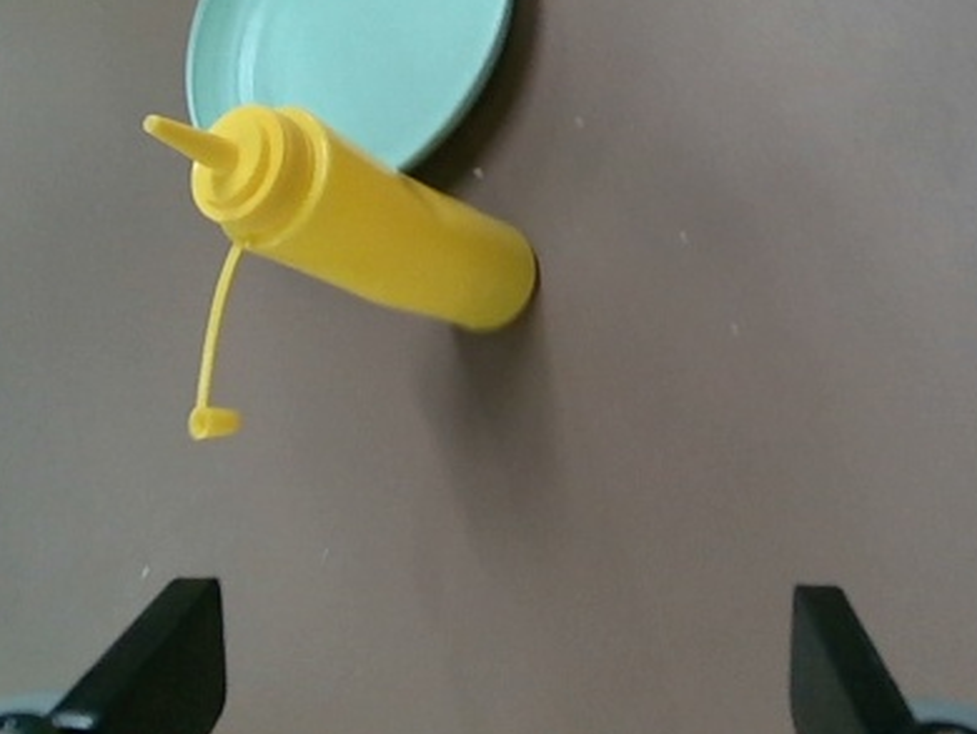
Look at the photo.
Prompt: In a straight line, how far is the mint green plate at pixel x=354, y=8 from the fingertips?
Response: ~0.386 meters

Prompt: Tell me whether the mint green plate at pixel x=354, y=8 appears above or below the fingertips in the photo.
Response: above

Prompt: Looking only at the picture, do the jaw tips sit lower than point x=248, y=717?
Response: no

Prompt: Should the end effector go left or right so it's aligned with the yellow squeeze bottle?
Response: left

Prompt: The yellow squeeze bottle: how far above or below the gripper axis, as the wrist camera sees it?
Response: up by 0.062 meters

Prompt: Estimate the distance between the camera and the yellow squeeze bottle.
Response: ~0.277 meters

